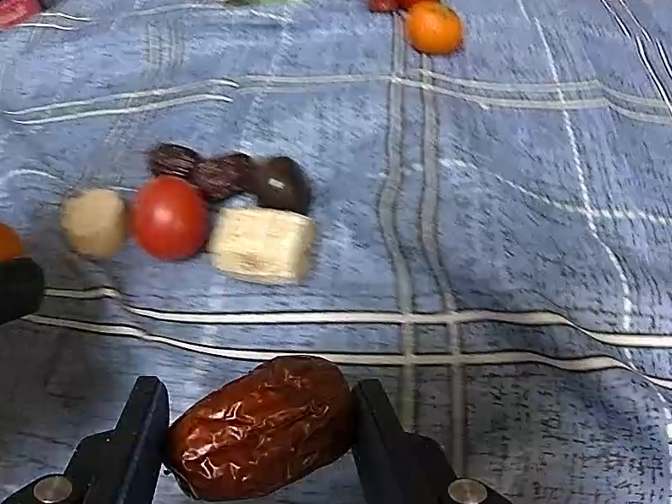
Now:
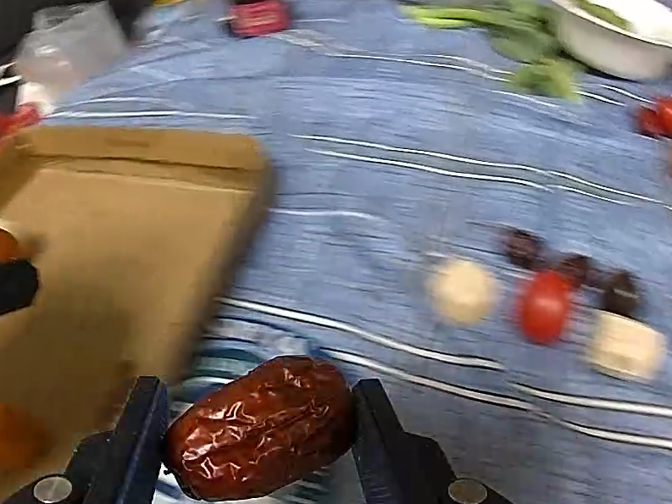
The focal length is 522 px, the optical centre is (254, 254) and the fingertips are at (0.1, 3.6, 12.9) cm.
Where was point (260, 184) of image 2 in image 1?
out of view
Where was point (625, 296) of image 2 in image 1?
[282, 187]
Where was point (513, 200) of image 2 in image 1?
[194, 117]
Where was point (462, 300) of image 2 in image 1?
[86, 231]
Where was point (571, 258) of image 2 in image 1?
[224, 159]
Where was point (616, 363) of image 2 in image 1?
[251, 265]
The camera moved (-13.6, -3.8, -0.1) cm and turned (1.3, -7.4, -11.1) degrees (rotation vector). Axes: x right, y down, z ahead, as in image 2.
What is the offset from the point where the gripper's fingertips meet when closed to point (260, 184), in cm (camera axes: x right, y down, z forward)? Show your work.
In image 1: out of view, so can't triangulate
Estimated depth ≈ 29.2 cm
Right of the camera = (x - centre x) * depth / focal length = (260 - 254) * 29.2 / 522 = 0.3 cm
Down from the camera = (y - centre y) * depth / focal length = (184 - 254) * 29.2 / 522 = -3.9 cm
Offset = (right, down, depth) - fingertips = (0.3, -3.9, 29.2) - (0.1, 3.6, 12.9) = (0.2, -7.5, 16.3) cm
Between the fingers? no
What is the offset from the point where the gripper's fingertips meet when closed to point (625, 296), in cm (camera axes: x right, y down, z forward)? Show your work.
In image 1: (282, 187)
Lens distortion: too large to triangulate
Estimated depth ≈ 19.8 cm
Right of the camera ≈ 17.4 cm
Down from the camera ≈ 2.0 cm
Offset = (right, down, depth) - fingertips = (17.4, 2.0, 19.8) - (0.1, 3.6, 12.9) = (17.3, -1.6, 6.9) cm
Between the fingers? no
